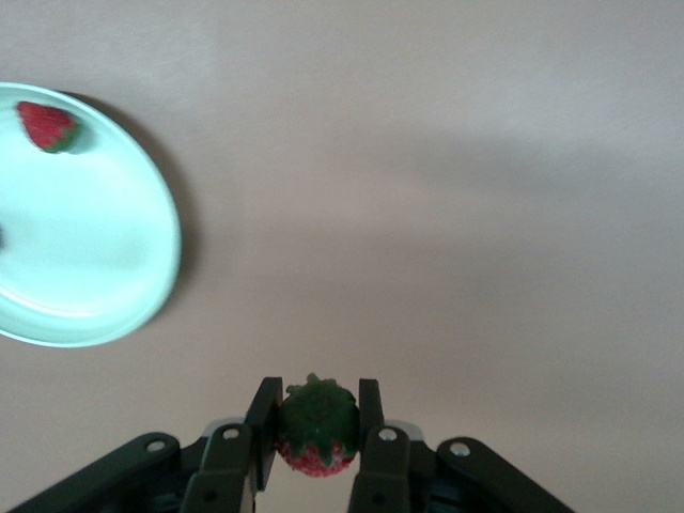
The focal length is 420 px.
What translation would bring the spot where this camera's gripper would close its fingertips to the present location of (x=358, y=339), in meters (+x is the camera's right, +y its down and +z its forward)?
(0.022, 0.009, 0.211)

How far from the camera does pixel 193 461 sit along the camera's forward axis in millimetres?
111

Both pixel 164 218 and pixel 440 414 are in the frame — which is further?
pixel 440 414

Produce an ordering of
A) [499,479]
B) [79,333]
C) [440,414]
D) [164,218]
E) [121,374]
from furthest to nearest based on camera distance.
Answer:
1. [440,414]
2. [121,374]
3. [79,333]
4. [164,218]
5. [499,479]

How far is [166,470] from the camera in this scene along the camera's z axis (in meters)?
0.105

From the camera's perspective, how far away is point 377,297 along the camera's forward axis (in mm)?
363

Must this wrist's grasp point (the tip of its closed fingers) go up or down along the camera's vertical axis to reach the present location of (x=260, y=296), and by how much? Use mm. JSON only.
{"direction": "up", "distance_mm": 32}

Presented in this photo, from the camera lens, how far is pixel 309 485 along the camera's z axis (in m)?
0.434

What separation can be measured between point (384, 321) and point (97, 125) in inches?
10.65

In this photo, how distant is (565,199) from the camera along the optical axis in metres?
0.341

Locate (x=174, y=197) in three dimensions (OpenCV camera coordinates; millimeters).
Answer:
(-134, -50, 324)

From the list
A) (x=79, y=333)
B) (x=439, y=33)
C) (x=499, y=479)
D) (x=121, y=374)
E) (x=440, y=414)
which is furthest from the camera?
(x=440, y=414)

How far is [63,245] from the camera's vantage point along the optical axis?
0.328 meters

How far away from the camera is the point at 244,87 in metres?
0.300

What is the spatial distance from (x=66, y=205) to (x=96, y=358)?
0.140m

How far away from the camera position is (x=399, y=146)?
32.0cm

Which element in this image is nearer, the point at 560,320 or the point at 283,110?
the point at 283,110

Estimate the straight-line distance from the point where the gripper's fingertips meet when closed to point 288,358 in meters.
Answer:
0.221

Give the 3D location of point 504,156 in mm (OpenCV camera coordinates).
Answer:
(126, -83, 326)

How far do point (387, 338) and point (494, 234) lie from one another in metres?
0.130

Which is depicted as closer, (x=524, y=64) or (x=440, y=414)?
(x=524, y=64)

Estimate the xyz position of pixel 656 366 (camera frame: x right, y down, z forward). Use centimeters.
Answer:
(30.7, 10.4, 40.5)

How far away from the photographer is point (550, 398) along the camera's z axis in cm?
41.1

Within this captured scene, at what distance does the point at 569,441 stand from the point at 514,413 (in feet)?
0.251

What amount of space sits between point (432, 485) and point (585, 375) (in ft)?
1.217

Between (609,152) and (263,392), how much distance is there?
33.1 centimetres

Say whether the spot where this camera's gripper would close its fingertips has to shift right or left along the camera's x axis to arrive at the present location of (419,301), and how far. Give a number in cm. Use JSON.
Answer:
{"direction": "right", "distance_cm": 7.6}
